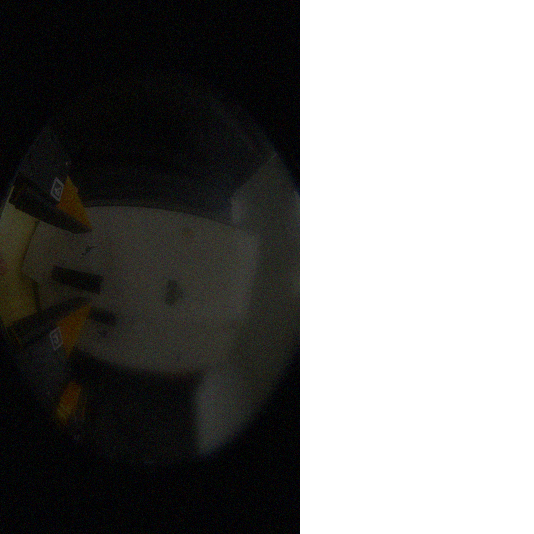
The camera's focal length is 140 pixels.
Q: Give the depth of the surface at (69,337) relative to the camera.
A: Approximately 8.3 cm.
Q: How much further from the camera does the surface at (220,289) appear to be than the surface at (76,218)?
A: Approximately 4.6 cm.
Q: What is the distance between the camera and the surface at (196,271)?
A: Approximately 15.6 cm.
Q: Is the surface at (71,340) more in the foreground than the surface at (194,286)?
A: Yep.
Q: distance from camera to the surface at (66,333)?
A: Approximately 8.0 cm.
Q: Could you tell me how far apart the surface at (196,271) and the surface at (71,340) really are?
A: Approximately 17.0 cm.
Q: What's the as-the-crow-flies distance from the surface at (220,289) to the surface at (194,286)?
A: Approximately 4.4 cm.
